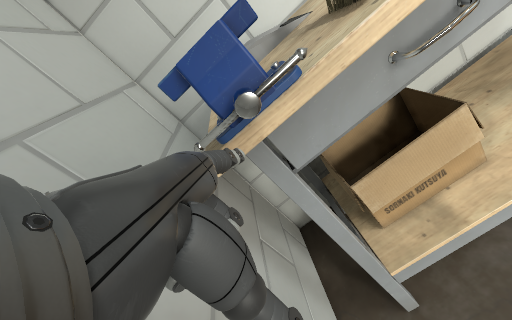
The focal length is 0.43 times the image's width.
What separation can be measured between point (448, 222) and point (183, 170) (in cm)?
84.9

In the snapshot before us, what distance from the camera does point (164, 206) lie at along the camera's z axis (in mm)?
68

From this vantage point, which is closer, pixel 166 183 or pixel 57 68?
pixel 166 183

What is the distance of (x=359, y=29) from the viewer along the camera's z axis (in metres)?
0.321

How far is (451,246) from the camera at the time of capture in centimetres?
68.1

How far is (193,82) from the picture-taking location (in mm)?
270

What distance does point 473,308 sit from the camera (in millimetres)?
704

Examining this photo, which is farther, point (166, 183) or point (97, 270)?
point (166, 183)

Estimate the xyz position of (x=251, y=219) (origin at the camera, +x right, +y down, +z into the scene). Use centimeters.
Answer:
(-1.8, 23.5, 92.0)

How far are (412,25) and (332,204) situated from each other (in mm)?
778

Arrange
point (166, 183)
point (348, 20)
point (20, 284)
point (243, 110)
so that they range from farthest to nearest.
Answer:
point (348, 20) > point (243, 110) > point (166, 183) > point (20, 284)

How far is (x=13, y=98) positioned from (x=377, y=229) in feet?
3.310

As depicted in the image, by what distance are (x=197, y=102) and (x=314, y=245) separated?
36.55 inches

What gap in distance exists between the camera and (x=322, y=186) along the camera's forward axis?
1135 mm

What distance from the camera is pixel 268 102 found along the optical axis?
345 millimetres

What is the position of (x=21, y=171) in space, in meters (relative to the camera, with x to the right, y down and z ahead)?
(-0.358, 0.018, 0.356)

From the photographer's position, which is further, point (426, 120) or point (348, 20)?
point (426, 120)

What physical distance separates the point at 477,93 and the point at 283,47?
843 mm

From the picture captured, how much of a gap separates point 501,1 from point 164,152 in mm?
813

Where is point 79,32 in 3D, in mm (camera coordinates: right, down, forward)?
(-626, -452, 825)

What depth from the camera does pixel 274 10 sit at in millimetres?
867

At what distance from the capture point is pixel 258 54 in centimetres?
65.7

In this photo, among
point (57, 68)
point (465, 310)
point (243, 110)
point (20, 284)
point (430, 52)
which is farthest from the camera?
point (465, 310)
